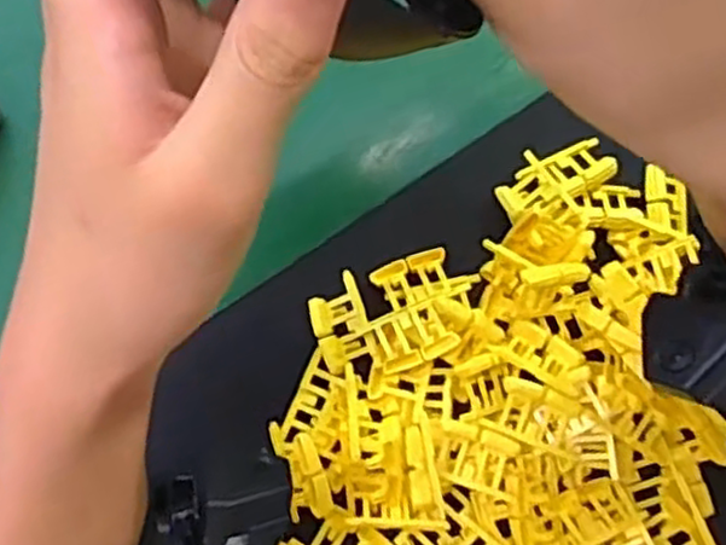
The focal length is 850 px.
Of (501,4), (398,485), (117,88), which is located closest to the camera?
(117,88)

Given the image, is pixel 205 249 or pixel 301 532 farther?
pixel 301 532

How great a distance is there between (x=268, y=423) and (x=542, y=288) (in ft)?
0.441

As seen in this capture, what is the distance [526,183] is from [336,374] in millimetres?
126

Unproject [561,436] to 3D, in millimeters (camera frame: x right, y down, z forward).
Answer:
(86, 72, 375)

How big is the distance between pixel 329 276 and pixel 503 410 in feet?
0.323

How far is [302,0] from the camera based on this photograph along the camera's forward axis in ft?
0.537

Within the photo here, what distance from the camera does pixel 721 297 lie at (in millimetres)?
277

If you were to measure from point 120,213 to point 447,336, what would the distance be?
0.212m

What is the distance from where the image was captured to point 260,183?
183 mm

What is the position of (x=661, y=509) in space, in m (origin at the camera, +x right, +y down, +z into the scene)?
(0.133, 0.106, 0.385)

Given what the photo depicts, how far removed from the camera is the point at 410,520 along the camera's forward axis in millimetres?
370

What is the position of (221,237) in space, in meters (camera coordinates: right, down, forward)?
(-0.031, -0.008, 0.185)

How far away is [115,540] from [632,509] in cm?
23.3

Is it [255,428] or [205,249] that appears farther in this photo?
[255,428]

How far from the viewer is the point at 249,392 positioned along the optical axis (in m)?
0.376

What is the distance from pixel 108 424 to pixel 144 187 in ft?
0.238

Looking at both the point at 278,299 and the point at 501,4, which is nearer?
the point at 501,4

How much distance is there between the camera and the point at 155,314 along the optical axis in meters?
0.195

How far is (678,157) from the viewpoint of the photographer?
0.221 metres

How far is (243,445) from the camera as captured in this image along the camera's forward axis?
1.212ft

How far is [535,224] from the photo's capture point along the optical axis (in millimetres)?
379

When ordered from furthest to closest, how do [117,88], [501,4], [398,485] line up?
[398,485], [501,4], [117,88]
